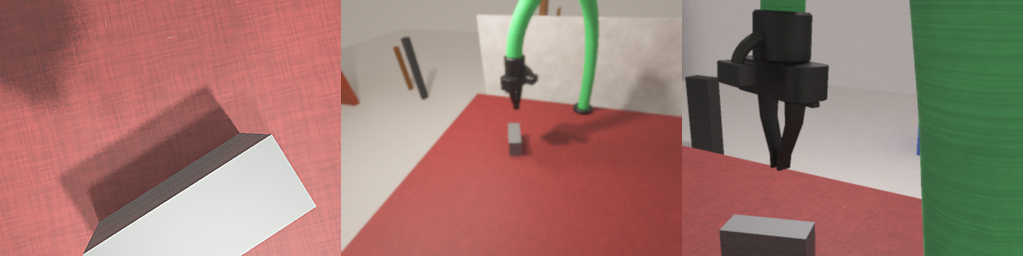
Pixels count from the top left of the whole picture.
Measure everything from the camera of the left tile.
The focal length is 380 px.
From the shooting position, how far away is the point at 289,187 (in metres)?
0.20

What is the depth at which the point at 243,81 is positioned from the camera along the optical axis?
266 mm

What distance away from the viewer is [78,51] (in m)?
0.26

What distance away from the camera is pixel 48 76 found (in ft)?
0.85

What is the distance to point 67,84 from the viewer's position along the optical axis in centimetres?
25.9

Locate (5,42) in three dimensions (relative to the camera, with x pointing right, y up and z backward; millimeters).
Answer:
(-113, 58, -256)

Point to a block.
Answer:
(197, 222)

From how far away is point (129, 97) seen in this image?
261 millimetres

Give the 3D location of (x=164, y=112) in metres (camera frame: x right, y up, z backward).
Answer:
(-0.004, 0.011, -0.263)

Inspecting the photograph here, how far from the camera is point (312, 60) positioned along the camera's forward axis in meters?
0.27

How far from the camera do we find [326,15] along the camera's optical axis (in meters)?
0.27
